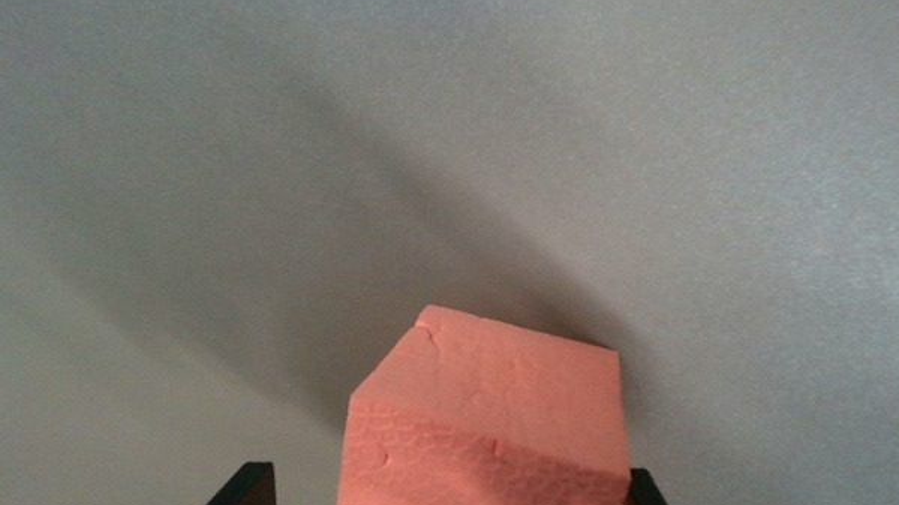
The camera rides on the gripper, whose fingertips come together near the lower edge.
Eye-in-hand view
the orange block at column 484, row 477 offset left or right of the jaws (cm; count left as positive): -1.1
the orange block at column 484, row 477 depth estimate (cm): 11.8
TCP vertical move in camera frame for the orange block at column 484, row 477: up
